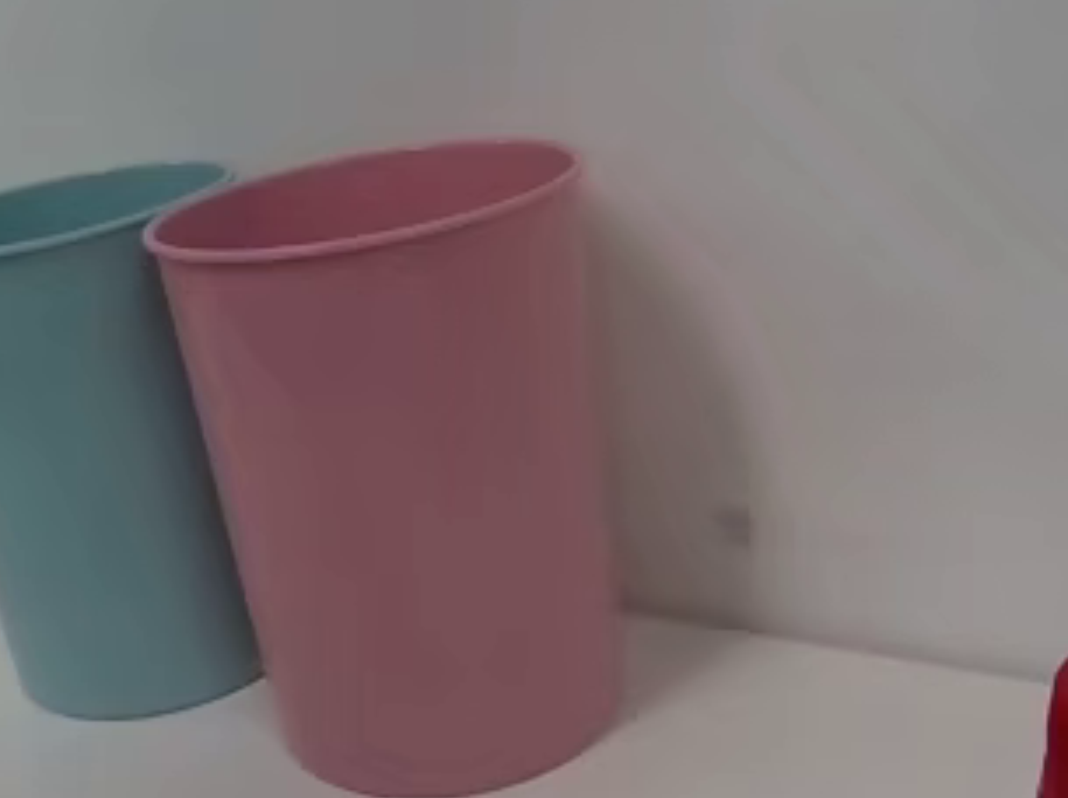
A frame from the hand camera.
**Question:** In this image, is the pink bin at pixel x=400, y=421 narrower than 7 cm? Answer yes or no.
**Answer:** no

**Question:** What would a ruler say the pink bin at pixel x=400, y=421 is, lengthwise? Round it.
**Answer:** around 26 cm

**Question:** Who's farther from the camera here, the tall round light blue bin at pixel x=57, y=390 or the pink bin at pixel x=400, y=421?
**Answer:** the tall round light blue bin

